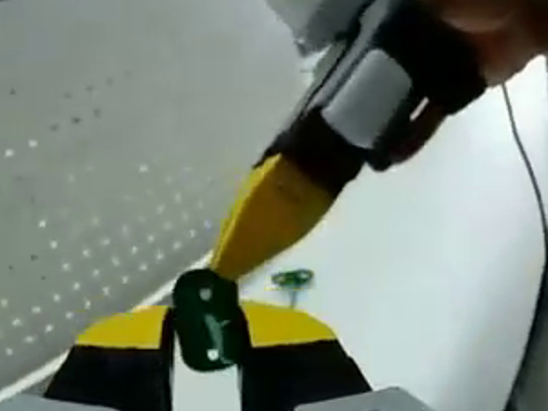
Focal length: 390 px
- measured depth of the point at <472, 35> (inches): 6.0
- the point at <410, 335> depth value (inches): 11.8
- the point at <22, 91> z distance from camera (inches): 11.5
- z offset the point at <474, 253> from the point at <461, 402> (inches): 4.9
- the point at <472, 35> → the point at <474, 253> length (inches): 10.2
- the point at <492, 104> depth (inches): 24.8
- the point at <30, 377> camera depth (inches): 13.0
